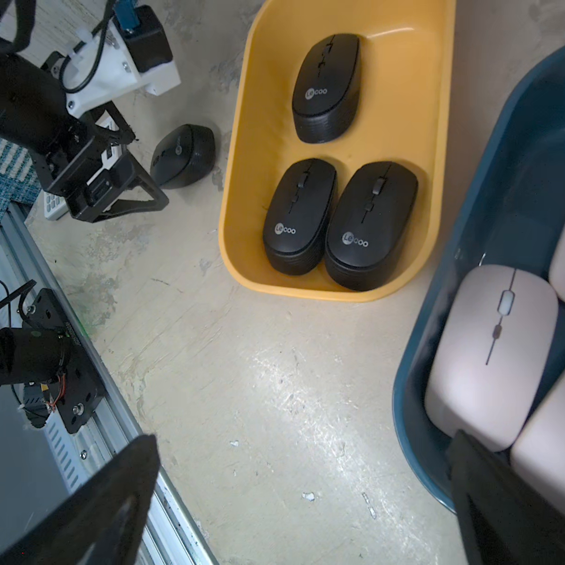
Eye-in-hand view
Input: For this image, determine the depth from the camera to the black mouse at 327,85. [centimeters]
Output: 27.0
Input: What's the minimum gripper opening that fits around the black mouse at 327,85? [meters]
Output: 0.058
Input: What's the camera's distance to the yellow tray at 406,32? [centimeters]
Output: 27.2
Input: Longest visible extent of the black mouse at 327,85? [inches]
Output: 3.5
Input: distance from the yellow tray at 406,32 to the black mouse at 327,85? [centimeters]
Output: 8.1
